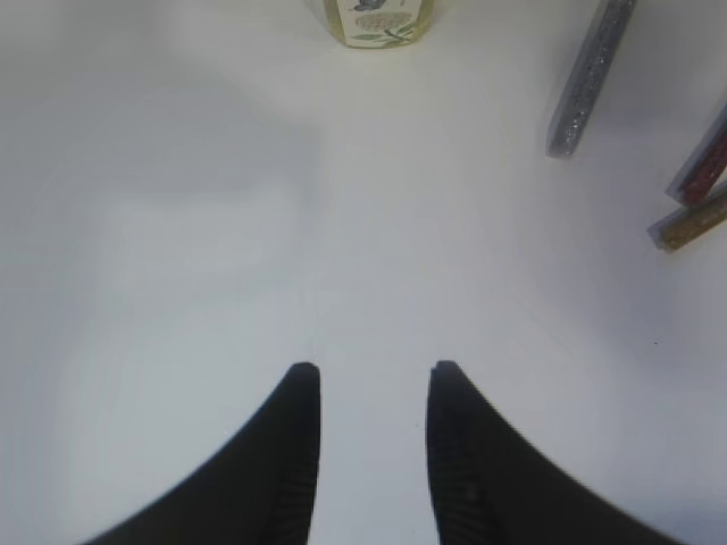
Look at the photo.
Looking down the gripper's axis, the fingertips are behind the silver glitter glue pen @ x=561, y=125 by 23.5 cm.
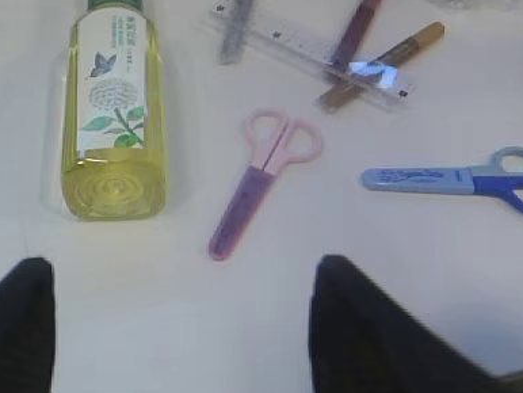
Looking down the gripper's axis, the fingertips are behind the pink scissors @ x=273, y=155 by 30.6 cm.
